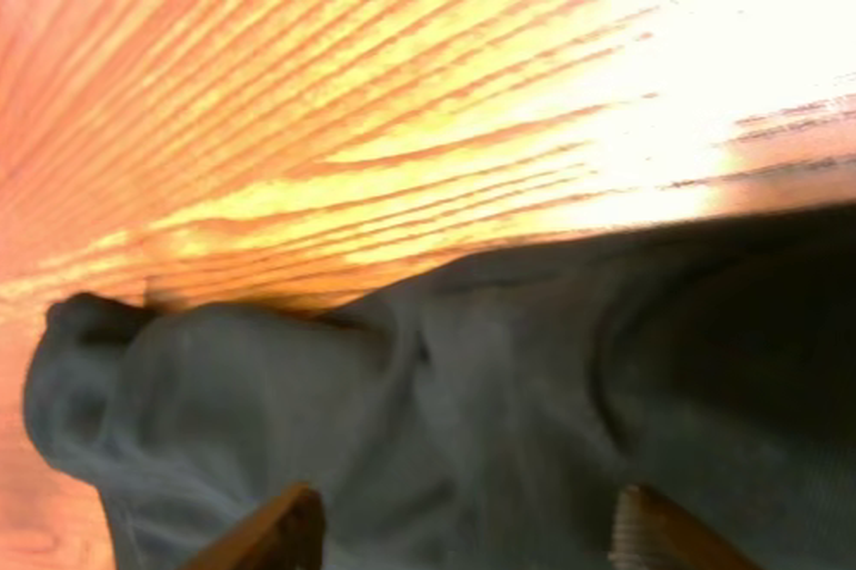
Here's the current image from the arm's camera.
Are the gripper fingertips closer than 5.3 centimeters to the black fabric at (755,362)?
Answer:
No
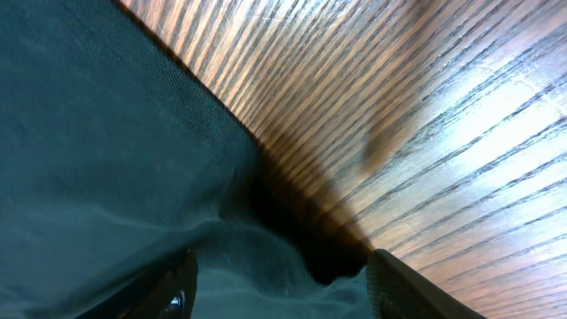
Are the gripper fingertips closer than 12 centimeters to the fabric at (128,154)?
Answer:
Yes
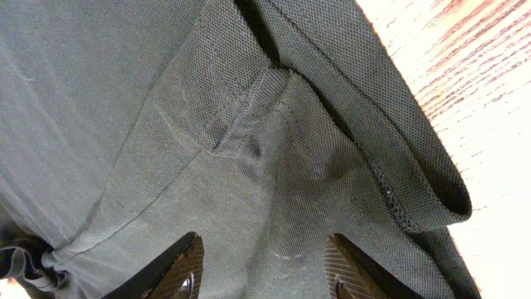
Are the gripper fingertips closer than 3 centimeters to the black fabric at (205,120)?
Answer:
No
